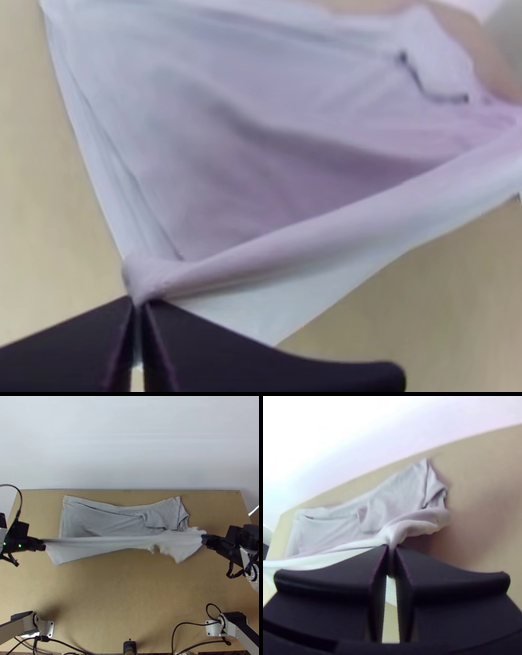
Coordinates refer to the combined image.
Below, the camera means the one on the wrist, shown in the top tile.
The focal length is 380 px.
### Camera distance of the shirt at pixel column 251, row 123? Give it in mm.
309 millimetres.

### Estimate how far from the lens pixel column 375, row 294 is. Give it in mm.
307 millimetres.

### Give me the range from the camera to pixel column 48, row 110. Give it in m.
0.246 metres.

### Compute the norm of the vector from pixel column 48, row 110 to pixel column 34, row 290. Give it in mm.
135 millimetres.

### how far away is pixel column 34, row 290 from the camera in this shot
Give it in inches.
7.8 inches.

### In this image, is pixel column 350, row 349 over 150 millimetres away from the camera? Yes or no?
Yes.

